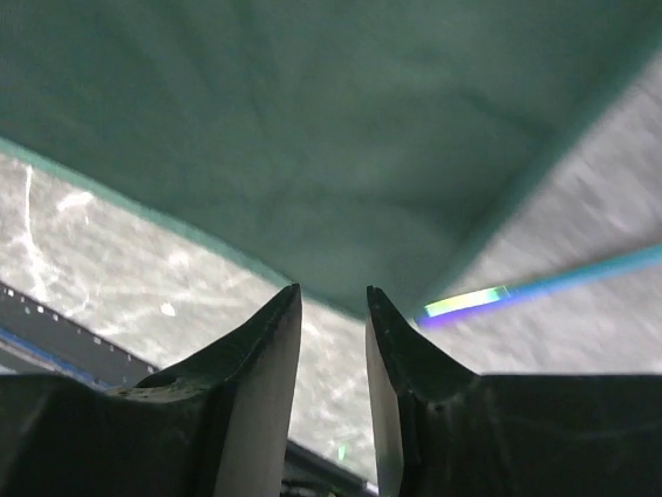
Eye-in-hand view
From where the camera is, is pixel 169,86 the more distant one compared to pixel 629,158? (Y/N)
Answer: Y.
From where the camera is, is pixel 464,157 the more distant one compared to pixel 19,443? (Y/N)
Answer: Y.
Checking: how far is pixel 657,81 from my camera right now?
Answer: 134 millimetres.
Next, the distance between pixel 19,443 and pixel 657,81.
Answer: 170 millimetres.
